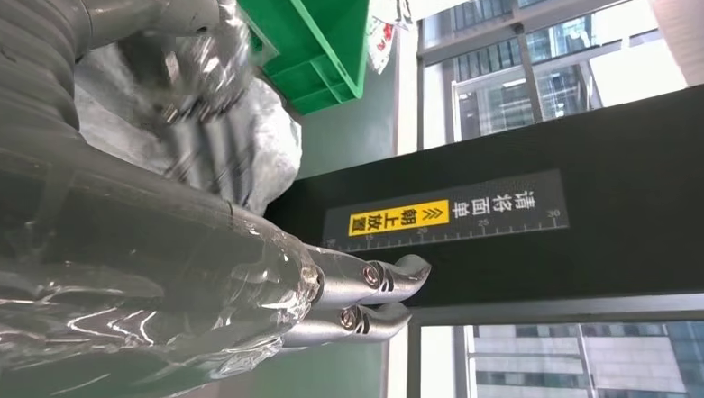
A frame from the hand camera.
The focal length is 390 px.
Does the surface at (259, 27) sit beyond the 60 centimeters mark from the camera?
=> no
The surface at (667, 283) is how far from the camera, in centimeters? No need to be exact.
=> 24 centimeters
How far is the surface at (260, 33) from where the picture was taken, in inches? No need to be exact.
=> 18 inches
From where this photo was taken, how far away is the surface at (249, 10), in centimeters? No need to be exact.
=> 43 centimeters
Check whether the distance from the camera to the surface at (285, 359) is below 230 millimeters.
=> no
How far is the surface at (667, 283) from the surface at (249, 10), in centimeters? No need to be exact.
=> 44 centimeters
